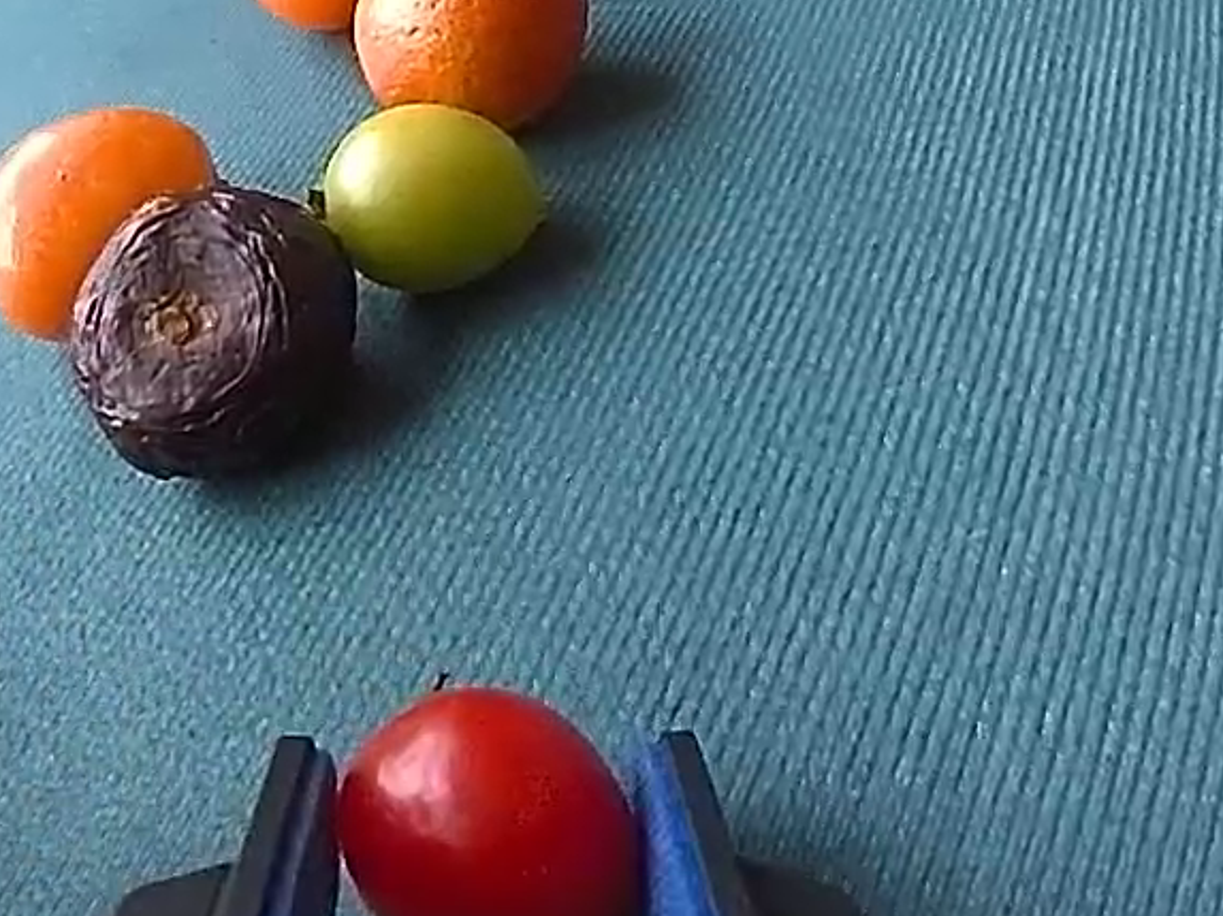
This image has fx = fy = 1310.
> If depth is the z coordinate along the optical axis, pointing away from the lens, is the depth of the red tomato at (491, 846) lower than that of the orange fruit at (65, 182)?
yes
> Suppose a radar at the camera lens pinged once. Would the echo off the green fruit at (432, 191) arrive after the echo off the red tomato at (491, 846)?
yes
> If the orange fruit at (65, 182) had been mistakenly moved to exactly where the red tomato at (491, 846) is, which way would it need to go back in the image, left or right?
left
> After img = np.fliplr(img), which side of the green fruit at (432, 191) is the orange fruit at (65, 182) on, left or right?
right
